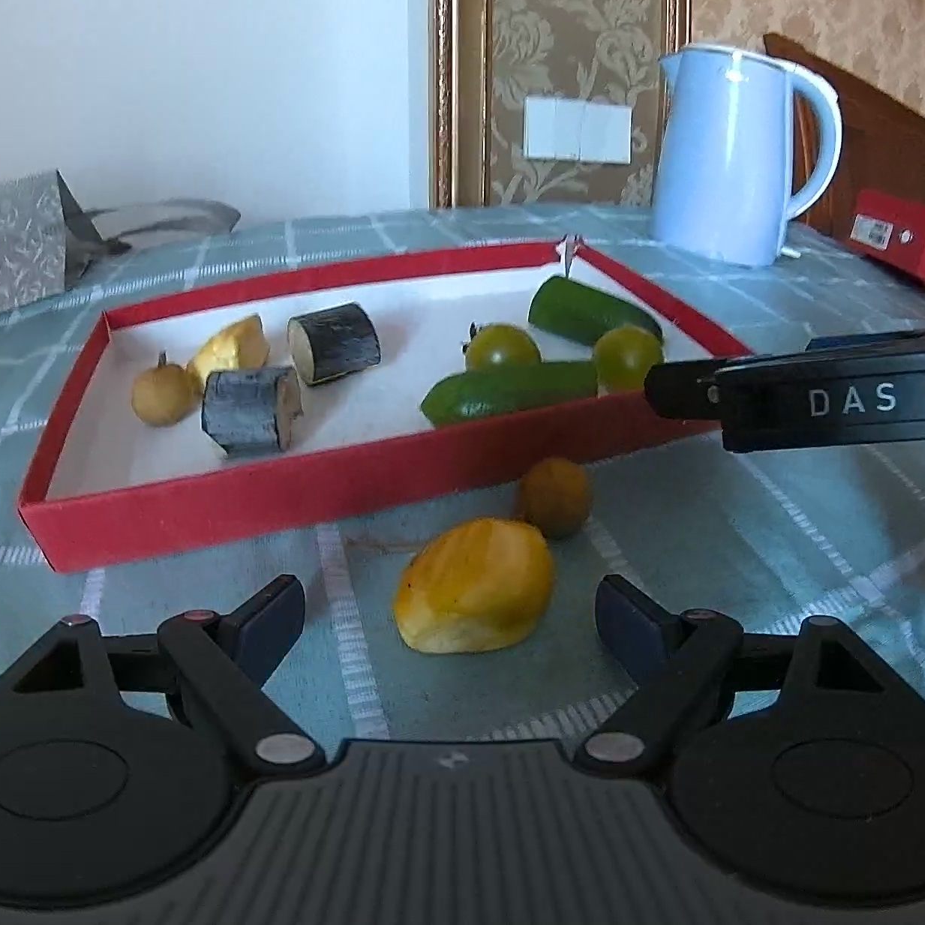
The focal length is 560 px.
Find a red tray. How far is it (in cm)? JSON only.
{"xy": [247, 498], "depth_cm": 17.7}
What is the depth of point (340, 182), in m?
0.723
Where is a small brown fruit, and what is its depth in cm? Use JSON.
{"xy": [555, 496], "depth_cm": 18.3}
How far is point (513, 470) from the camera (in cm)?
21.0
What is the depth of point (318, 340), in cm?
25.4
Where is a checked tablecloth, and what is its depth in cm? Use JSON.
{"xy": [720, 521], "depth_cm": 19.9}
